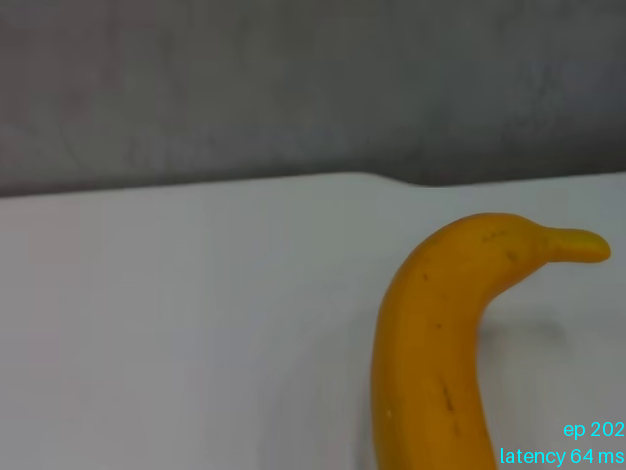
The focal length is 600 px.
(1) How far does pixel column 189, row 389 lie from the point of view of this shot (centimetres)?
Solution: roughly 28.6cm
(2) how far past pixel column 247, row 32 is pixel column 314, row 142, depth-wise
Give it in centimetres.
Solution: roughly 6.2cm
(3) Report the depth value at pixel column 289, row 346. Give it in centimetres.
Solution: roughly 30.4cm
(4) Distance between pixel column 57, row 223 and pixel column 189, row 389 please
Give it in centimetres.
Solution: roughly 15.0cm
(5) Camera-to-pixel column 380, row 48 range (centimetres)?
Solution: roughly 35.7cm
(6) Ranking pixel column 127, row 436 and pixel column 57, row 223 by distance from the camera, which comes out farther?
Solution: pixel column 57, row 223
